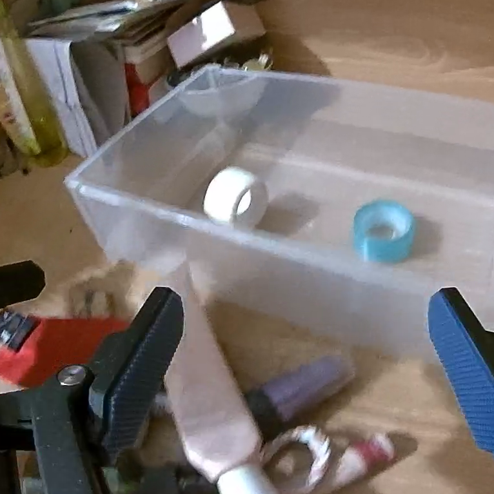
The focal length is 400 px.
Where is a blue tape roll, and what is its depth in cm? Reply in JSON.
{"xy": [382, 230], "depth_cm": 25.3}
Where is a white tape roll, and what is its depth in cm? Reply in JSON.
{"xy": [237, 195], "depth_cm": 24.8}
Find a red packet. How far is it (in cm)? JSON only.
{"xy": [51, 349], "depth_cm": 18.1}
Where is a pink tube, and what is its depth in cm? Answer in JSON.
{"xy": [214, 404], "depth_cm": 15.3}
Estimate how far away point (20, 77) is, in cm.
31.4
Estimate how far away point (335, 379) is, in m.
0.18
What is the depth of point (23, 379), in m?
0.17
